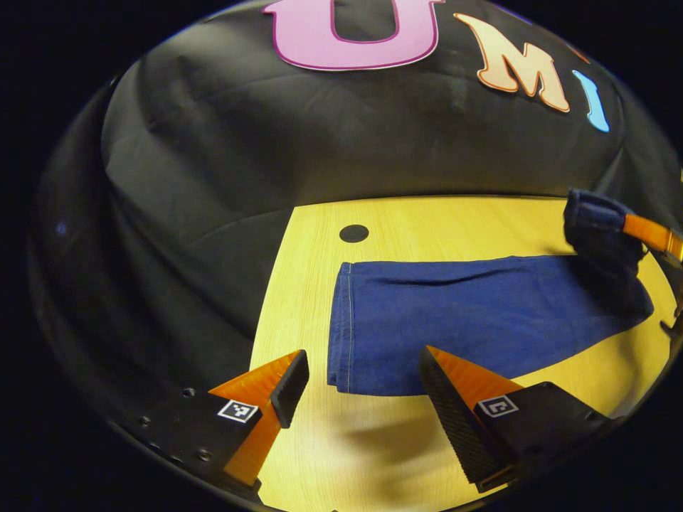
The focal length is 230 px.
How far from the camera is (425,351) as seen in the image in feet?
0.414

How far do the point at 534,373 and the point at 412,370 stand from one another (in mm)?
150

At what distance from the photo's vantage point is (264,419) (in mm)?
66

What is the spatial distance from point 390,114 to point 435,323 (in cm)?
37.8

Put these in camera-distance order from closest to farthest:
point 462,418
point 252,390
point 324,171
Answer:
point 462,418 → point 252,390 → point 324,171

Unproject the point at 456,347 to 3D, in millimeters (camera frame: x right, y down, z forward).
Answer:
(122, 113, 205)

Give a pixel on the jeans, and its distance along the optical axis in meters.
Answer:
[468,313], 0.235 meters

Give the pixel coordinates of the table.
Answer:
(404, 220)

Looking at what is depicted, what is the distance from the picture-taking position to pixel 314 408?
0.607 feet

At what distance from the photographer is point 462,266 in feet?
0.954

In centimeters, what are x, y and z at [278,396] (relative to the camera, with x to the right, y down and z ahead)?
(-3.1, 7.3, 8.4)

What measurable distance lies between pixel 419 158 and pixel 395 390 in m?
0.435

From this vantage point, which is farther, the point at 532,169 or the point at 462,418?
the point at 532,169

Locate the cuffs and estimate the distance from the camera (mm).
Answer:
(343, 327), 252 mm

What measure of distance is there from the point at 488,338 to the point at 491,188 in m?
0.412

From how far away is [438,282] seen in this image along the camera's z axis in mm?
279

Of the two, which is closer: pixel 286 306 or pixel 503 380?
pixel 503 380

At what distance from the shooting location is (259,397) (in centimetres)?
7.9

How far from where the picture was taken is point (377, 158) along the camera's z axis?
1.300ft

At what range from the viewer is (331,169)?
1.367ft
